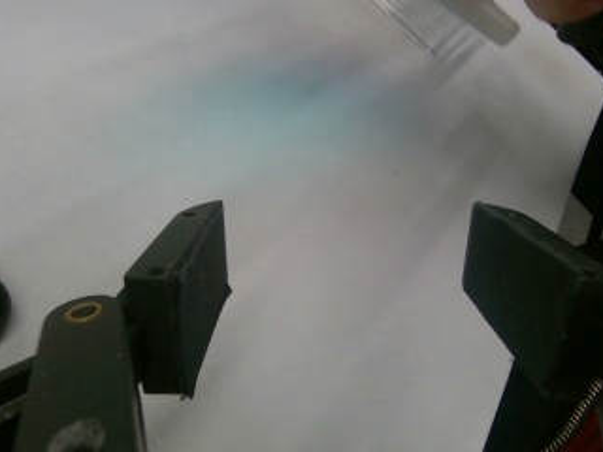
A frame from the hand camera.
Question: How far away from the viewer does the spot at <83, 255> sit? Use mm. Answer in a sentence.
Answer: The camera is separated from the spot at <83, 255> by 151 millimeters.

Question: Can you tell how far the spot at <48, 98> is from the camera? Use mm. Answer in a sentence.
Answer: Measured from the camera, the spot at <48, 98> is 172 millimeters away.

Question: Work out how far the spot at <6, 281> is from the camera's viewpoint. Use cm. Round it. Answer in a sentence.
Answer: The spot at <6, 281> has a depth from the camera of 14 centimeters.

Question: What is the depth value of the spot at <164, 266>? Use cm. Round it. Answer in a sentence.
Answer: Measured from the camera, the spot at <164, 266> is 7 centimeters away.

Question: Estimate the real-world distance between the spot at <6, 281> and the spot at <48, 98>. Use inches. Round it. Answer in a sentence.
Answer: The direct distance between the spot at <6, 281> and the spot at <48, 98> works out to 3 inches.

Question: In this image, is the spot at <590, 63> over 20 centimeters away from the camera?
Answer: Yes.

